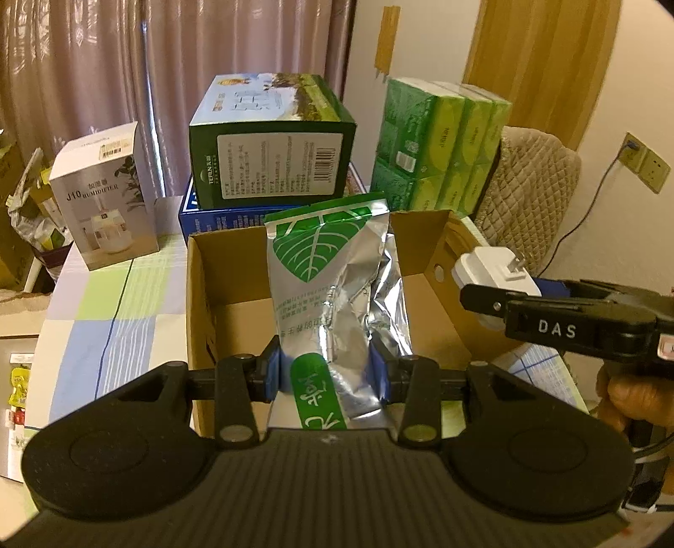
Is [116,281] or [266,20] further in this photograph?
[266,20]

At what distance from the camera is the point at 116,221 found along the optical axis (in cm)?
37.9

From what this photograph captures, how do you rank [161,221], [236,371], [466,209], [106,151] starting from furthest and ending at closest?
1. [466,209]
2. [161,221]
3. [106,151]
4. [236,371]

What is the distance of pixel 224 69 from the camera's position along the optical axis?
42.54 inches

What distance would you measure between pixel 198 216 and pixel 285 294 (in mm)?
311

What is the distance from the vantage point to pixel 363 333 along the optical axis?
0.461ft

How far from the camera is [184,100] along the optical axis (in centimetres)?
111.0

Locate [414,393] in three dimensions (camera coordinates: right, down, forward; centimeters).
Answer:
(2.3, 3.3, 7.6)

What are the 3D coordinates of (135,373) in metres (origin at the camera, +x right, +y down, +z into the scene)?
(-0.239, 0.132, 0.320)

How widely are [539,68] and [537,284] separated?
62.5 centimetres

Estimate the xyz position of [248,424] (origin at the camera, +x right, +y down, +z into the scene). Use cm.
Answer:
(-1.8, 3.6, 6.3)

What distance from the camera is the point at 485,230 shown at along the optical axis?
2.333 ft

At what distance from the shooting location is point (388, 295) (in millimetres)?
157

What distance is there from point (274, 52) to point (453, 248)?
1.139m

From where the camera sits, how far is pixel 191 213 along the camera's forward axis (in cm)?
39.7

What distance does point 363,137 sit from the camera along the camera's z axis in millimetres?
1059

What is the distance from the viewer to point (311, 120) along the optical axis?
34.0 centimetres

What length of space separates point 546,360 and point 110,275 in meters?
0.702

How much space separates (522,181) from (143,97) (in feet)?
4.594

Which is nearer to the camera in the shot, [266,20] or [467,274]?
[467,274]

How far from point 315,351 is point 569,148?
3.215 feet

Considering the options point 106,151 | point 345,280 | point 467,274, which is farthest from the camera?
point 106,151

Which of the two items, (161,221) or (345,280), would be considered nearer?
(345,280)
